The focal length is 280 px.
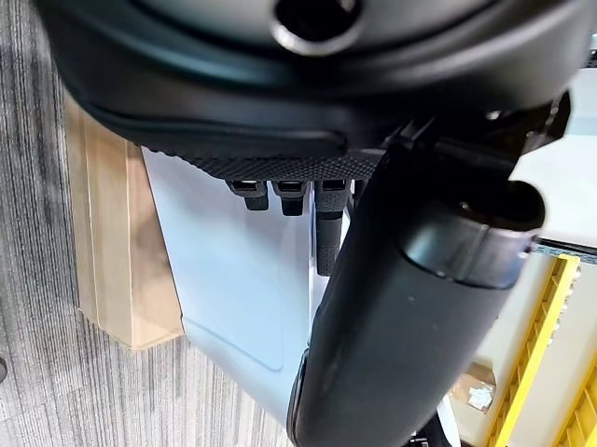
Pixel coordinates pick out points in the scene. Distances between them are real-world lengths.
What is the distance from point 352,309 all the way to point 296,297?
0.162 m

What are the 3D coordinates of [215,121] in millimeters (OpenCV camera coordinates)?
(-19, -22, 54)

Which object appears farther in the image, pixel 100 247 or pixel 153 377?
pixel 153 377

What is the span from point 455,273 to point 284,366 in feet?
0.845

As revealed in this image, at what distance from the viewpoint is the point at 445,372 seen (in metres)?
0.065

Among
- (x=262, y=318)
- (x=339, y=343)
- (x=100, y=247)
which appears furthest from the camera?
(x=100, y=247)

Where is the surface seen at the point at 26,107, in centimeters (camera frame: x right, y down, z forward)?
(-39.3, -17.9, 37.7)

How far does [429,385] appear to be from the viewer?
67 millimetres

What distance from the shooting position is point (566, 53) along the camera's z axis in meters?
0.042

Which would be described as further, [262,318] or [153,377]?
[153,377]

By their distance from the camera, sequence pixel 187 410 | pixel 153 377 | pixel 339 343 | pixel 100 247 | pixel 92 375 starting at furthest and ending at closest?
1. pixel 187 410
2. pixel 153 377
3. pixel 92 375
4. pixel 100 247
5. pixel 339 343

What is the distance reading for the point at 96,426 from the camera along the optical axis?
1.807 feet

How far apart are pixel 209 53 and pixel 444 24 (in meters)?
0.036

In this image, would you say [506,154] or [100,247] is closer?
[506,154]

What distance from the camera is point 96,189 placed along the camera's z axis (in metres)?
0.417

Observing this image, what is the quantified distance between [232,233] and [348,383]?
0.715 feet

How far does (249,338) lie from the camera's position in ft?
1.018

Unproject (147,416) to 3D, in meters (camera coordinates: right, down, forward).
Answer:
(-0.375, 0.407, 0.640)

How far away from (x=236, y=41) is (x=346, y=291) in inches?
2.04

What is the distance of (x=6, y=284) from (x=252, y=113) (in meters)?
0.563

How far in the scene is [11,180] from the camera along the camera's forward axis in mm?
383

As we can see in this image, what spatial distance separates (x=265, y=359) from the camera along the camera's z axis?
0.982 ft

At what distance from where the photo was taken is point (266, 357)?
0.971 ft
